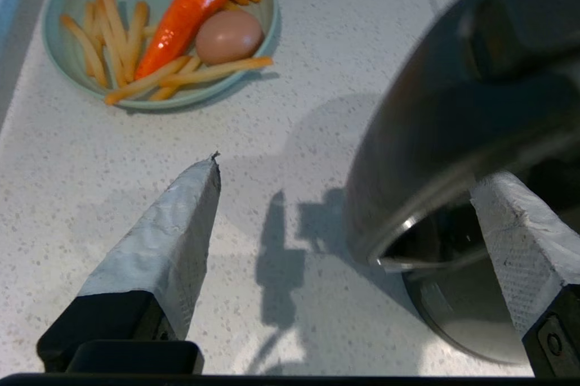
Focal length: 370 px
> teleop here, will the egg at pixel [230, 35] fit between the pads at 3.3cm open? True or false?
False
> How far away from the viewer does the egg at pixel [230, 35] sit? A rough figure will do.
Around 30cm.
